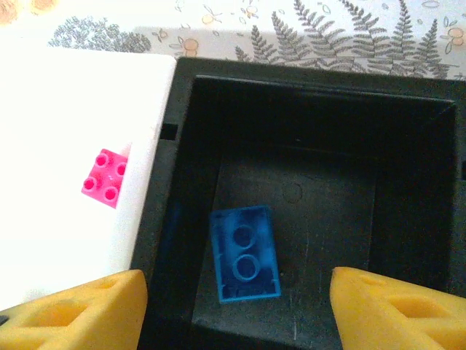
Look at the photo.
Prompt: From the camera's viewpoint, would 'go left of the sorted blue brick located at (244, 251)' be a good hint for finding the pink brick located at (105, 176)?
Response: Yes

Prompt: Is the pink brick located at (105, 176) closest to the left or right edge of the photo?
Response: Left

